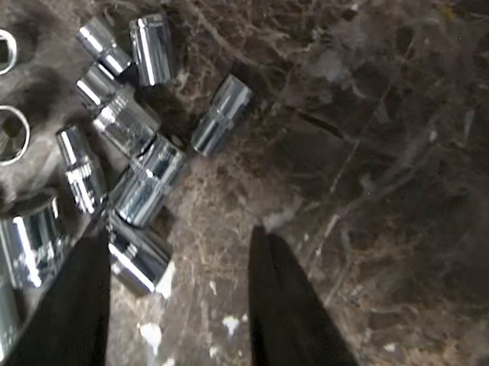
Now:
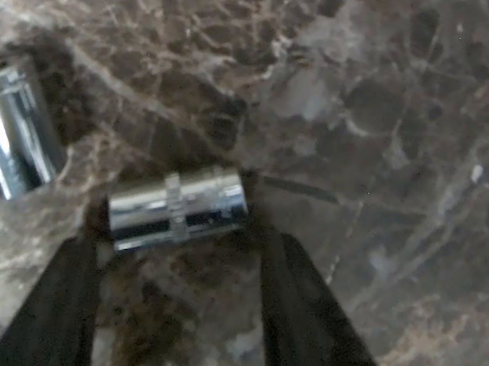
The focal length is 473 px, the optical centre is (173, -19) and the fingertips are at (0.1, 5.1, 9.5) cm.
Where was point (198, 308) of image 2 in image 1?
[249, 190]
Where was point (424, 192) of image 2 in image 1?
[398, 142]
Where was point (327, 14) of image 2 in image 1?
[347, 19]
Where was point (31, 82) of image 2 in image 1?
[168, 26]
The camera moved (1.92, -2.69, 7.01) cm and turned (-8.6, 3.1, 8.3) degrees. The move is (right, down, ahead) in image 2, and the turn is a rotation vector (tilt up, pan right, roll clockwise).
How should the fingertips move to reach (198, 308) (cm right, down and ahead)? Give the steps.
Match in image 1: (249, 190)
Lens distortion: small
Corrected for the turn = (249, 190) rotated by (8.6, -3.1, -8.3) degrees = (242, 98)
Shift in y = 98 - 308 = -210 px
Pixels from centre = 98 - (-19) = 117 px
Depth = (focal length * move down - pixels from centre * move ahead) / shift = (473 * (-2.69) - 117 * 7.01) / (-210) = (-1272.37 - 820.17) / (-210) = -2092.54 / (-210) = 10.0 cm
Right of the camera ~ 0.5 cm
Down from the camera ~ 6.4 cm
From the fingertips = (right, down, depth) - fingertips = (0.5, 6.4, 10.0) - (0.1, 5.1, 9.5) = (0.4, 1.3, 0.5) cm
Is that point where the fingertips would close? maybe
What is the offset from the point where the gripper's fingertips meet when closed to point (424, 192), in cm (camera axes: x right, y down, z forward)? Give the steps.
Match in image 1: (398, 142)
Lens distortion: small
Corrected for the turn = (398, 142) rotated by (8.6, -3.1, -8.3) degrees = (375, 34)
Shift in y = 34 - 192 = -158 px
Pixels from centre = 34 - (-19) = 53 px
Depth = (focal length * move down - pixels from centre * move ahead) / shift = (473 * (-2.69) - 53 * 7.01) / (-158) = (-1272.37 - 371.53) / (-158) = -1643.9 / (-158) = 10.4 cm
Right of the camera ~ 5.5 cm
Down from the camera ~ 4.3 cm
From the fingertips = (right, down, depth) - fingertips = (5.5, 4.3, 10.4) - (0.1, 5.1, 9.5) = (5.4, -0.8, 0.9) cm
Is that point where the fingertips would close? no
